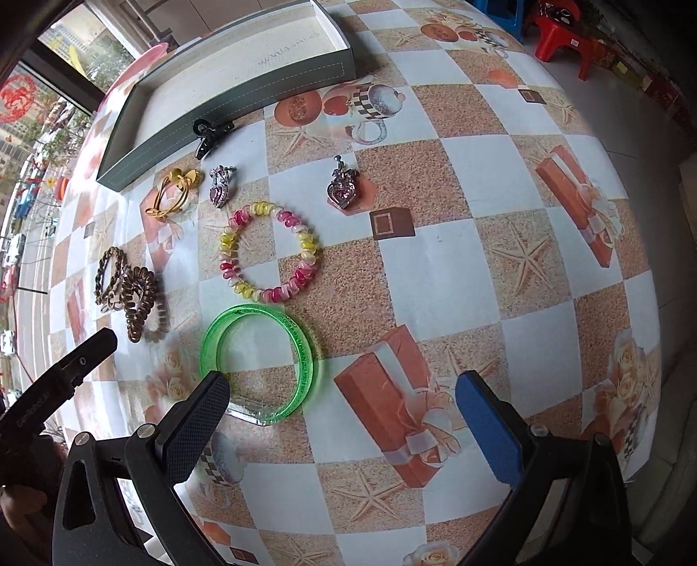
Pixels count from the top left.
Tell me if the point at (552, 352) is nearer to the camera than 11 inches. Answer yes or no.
yes
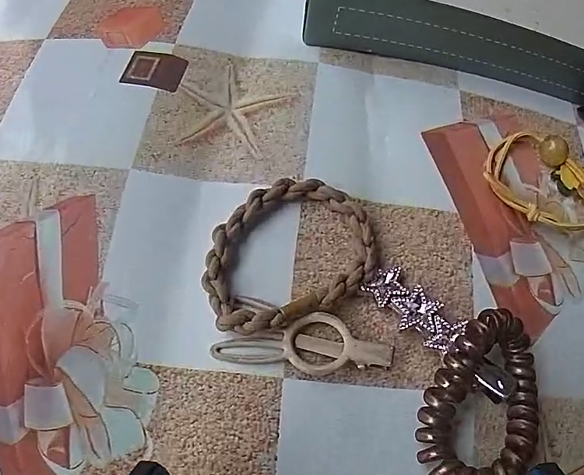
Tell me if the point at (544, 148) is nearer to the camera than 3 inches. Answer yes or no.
no
